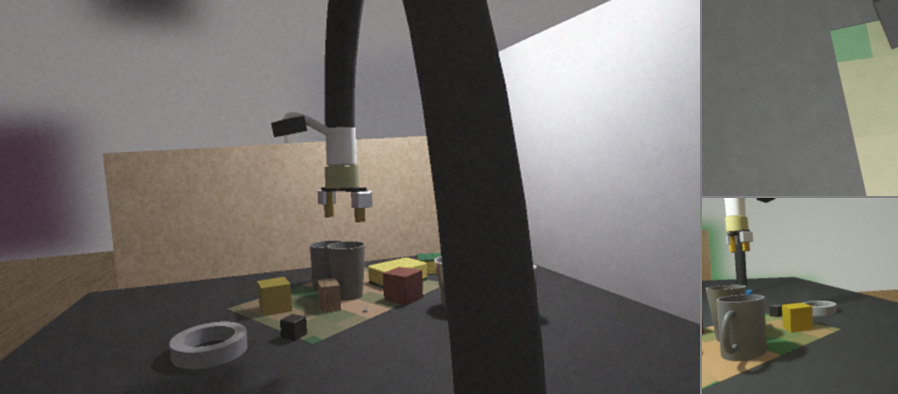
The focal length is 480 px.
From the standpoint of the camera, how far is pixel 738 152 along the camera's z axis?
1.088ft

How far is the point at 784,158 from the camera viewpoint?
12.89 inches

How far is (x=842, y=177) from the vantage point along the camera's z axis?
1.060 feet

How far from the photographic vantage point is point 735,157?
33.2 cm

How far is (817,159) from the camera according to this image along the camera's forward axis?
32.4 centimetres
